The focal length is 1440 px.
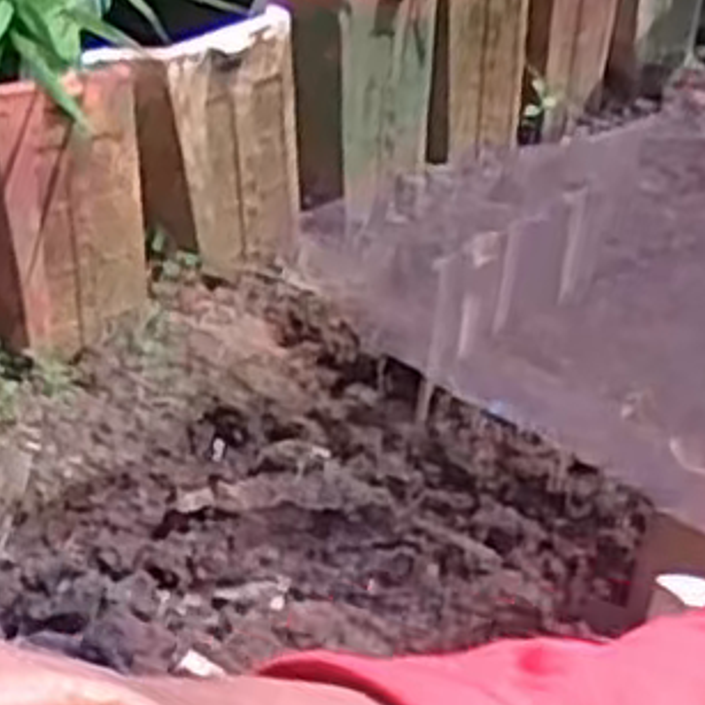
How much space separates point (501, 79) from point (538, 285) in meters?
0.404

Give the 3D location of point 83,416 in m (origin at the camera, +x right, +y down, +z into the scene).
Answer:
(-0.203, 0.048, 1.075)

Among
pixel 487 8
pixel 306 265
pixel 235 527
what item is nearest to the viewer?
pixel 235 527

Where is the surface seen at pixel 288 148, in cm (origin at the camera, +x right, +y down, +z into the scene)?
(-5.7, -17.9, 126.7)

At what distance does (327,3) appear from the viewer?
129.1 centimetres

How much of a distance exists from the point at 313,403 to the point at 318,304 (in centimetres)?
12.3

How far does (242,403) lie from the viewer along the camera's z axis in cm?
111.8

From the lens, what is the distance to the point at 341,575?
0.976 metres

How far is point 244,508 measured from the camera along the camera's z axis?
3.274 ft

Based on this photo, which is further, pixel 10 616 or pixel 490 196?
pixel 490 196

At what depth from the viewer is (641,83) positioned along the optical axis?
167.3cm

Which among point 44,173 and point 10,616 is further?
point 44,173

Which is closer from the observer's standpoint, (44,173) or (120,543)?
(120,543)

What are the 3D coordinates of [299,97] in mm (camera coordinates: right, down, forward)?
(-47, -222, 1264)

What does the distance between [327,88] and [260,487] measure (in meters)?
0.444

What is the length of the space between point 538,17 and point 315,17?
316mm

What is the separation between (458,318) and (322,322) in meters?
0.202

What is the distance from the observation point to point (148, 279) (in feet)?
3.815

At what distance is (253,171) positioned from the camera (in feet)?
4.066

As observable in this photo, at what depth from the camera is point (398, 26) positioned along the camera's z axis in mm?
1320

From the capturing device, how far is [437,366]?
1.100 meters

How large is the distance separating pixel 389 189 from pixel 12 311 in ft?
1.383

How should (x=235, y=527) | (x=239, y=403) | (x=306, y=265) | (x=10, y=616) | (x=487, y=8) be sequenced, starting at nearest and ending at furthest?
(x=10, y=616) → (x=235, y=527) → (x=239, y=403) → (x=306, y=265) → (x=487, y=8)
